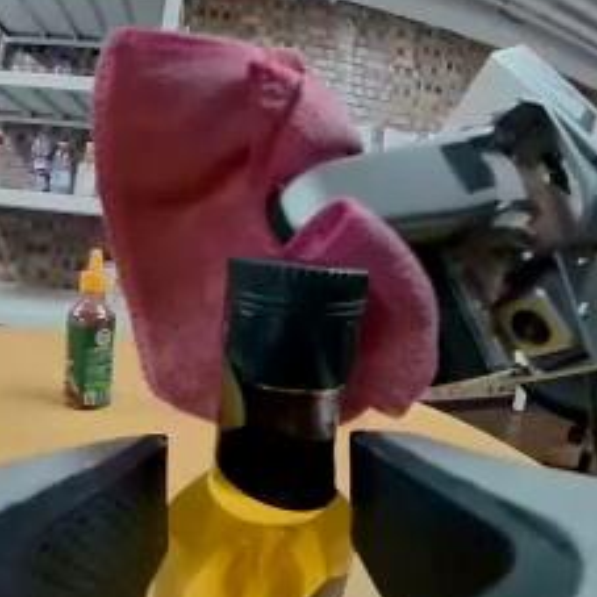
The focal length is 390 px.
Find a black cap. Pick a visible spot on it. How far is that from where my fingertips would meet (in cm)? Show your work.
Where the fingertips would meet: pixel (288, 429), depth ≈ 11.0 cm
Black cap: pixel (295, 316), depth ≈ 8.1 cm
Forward = object depth − fingertip depth = 8.1 − 11.0 = -2.9 cm
Right of the fingertips ≈ -0.1 cm
Down from the fingertips ≈ -3.9 cm
Total distance = √(forward² + right² + down²) = √((-2.9)² + (-0.1)² + (-3.9)²) = 4.9 cm
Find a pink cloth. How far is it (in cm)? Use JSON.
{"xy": [201, 124], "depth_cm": 11.8}
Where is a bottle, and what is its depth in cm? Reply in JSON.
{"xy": [90, 330], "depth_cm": 40.7}
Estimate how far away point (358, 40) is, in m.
2.11
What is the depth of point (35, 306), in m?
1.42
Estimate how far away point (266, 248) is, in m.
0.13
